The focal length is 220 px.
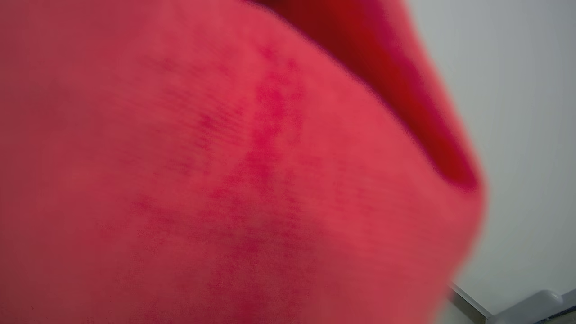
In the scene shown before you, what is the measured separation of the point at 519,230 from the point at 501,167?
0.152m

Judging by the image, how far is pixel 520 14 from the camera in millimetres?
370

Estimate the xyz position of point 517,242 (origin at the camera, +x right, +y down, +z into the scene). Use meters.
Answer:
(0.527, 0.185, 0.472)

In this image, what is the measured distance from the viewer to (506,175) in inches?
17.93

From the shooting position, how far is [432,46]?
0.481 metres

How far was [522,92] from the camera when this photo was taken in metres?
0.402

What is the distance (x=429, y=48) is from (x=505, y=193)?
362 mm

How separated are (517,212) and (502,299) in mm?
247

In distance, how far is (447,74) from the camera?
47.9 centimetres

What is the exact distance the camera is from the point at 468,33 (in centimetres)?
43.2

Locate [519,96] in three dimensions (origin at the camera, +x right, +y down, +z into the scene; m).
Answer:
(0.458, -0.128, 0.407)

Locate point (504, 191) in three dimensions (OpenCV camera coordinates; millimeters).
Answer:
(483, 67, 466)

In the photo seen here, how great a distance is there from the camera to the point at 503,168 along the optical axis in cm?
45.6

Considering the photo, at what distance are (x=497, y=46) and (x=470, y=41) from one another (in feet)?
0.154

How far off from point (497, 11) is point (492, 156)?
0.290 meters

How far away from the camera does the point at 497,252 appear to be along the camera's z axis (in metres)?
0.506

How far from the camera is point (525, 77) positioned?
1.287ft
